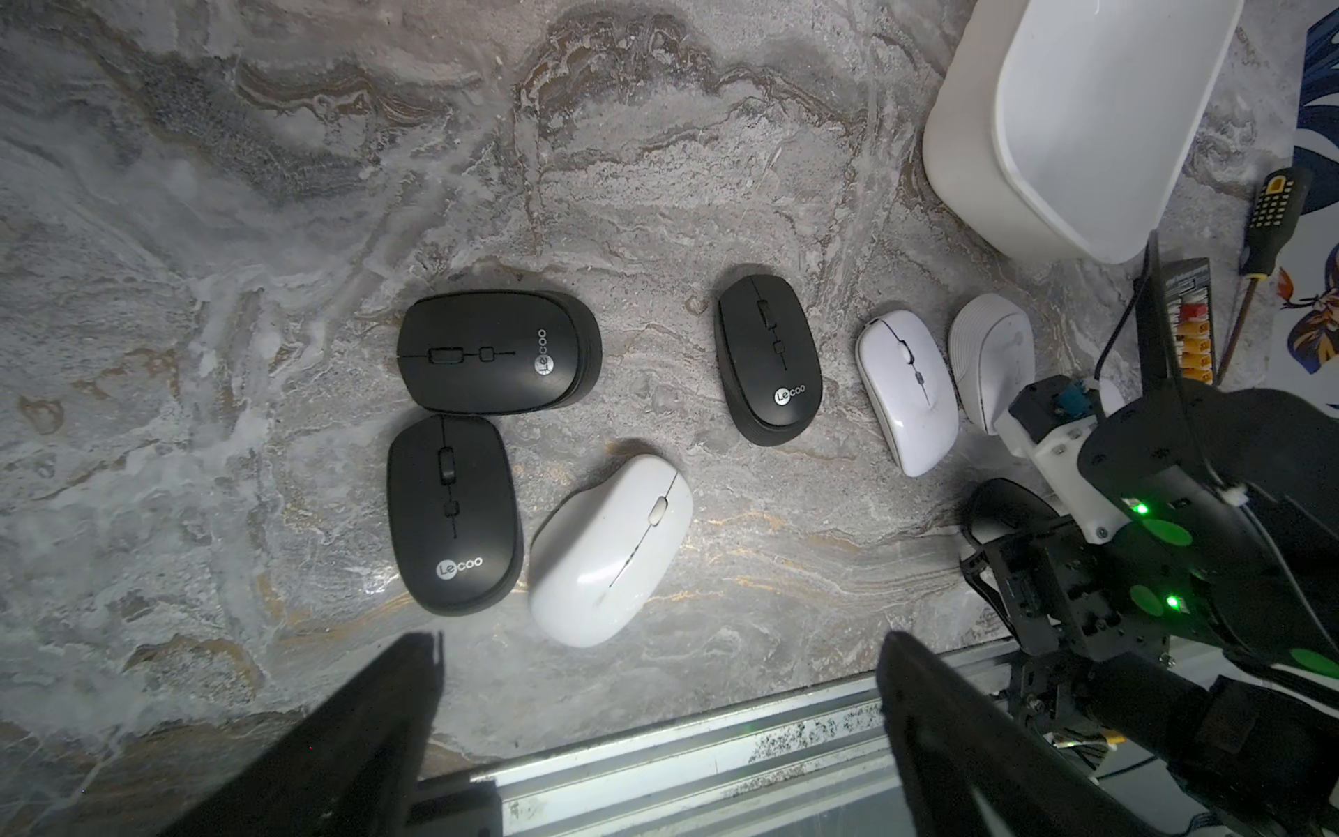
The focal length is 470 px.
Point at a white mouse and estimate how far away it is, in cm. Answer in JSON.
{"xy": [612, 552], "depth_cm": 24.8}
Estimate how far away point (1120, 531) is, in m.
0.249
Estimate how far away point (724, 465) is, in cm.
29.8
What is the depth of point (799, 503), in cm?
31.8
